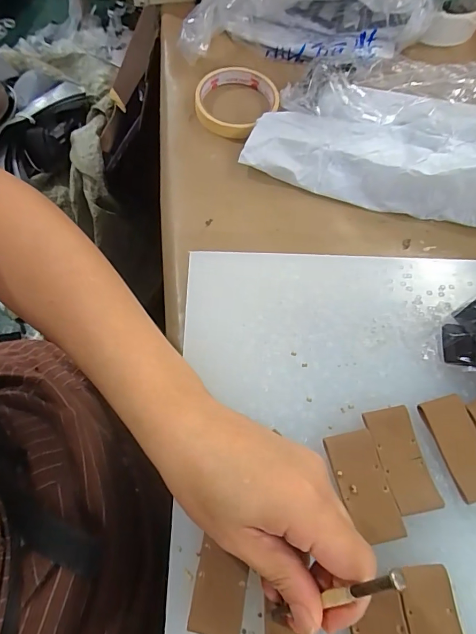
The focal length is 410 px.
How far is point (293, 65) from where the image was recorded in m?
0.478

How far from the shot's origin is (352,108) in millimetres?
392

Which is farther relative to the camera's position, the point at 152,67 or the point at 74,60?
the point at 74,60

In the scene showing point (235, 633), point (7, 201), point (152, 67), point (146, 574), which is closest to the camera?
point (235, 633)

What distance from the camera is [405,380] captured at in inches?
11.30

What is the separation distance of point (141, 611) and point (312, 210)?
37.7 centimetres

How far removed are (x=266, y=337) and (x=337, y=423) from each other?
0.243ft

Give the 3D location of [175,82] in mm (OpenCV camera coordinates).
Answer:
(-71, -259, 447)

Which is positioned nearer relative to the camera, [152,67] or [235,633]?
[235,633]

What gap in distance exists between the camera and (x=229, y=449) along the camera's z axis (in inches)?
7.90

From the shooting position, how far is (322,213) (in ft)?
1.271

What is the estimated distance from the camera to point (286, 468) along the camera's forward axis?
195 millimetres

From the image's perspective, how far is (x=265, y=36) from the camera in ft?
1.579

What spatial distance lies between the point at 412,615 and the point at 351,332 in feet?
0.542

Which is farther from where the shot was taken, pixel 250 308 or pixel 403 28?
pixel 403 28

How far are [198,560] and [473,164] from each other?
0.353m

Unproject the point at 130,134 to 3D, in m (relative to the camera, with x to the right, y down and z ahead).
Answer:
(-0.171, -0.286, 0.628)

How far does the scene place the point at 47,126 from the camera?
28.27 inches

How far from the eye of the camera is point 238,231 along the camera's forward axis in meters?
0.377

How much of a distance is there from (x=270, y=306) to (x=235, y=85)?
28.7cm

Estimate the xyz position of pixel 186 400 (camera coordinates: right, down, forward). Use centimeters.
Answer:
(-2.9, 4.5, 22.3)

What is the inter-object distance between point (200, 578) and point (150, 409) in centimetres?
10.3

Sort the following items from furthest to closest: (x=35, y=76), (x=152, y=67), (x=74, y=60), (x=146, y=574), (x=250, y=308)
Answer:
(x=74, y=60), (x=35, y=76), (x=152, y=67), (x=146, y=574), (x=250, y=308)
